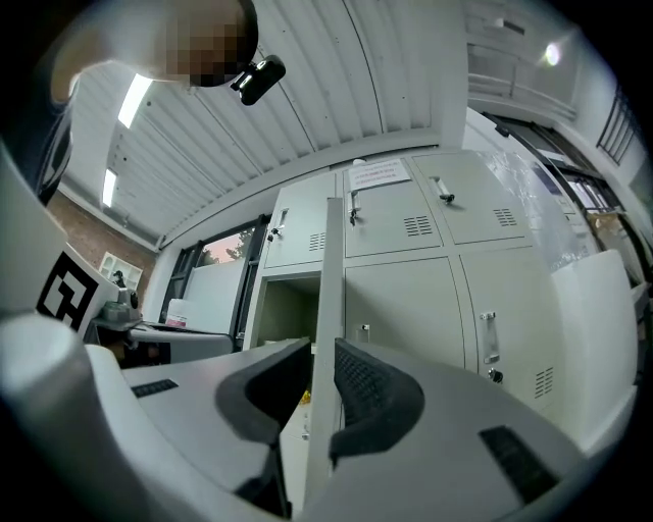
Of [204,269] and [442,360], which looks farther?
[204,269]

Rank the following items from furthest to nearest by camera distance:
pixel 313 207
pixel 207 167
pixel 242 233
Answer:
pixel 242 233 > pixel 207 167 > pixel 313 207

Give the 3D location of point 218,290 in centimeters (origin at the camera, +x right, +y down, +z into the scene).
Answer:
(-140.5, 36.5, 181.9)

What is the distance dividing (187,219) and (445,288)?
375.9cm

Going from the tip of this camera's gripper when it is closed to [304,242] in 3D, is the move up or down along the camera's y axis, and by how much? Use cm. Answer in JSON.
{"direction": "up", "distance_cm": 12.1}

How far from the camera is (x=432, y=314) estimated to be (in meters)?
0.28

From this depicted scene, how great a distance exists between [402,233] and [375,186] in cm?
21.9

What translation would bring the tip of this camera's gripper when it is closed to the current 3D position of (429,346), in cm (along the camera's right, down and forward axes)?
(22.1, 11.7, 15.0)

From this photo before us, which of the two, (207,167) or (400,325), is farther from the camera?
(207,167)

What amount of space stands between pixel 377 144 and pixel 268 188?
1252 millimetres

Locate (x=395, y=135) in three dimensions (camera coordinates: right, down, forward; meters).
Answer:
(0.684, -1.227, 1.153)

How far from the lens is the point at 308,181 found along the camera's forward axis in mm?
650

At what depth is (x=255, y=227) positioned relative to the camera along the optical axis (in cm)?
185.1

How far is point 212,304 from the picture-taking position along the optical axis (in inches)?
69.54

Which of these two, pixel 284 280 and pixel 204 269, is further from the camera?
pixel 204 269

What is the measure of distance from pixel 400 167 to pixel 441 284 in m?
0.45

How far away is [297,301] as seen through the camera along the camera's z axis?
72.5 cm

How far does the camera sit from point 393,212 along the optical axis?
0.42 meters

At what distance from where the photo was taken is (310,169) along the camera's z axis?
143.3 cm

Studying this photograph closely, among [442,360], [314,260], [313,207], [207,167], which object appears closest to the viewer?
[442,360]

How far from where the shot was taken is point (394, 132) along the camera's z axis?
46.22 inches

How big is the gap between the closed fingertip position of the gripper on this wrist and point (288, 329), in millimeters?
579

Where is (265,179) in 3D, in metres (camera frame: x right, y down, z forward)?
(-0.697, -0.995, 1.658)

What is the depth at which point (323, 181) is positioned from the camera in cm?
60.8

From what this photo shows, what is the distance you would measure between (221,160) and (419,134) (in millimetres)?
2165

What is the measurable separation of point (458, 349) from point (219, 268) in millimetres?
2518

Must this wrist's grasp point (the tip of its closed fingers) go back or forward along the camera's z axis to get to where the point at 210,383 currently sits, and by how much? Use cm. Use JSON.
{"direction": "back", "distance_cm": 6.4}
